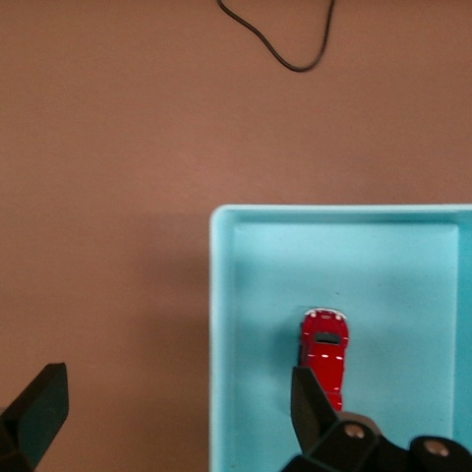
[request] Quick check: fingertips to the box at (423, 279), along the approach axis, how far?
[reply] 0.208 metres
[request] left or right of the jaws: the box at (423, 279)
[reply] right
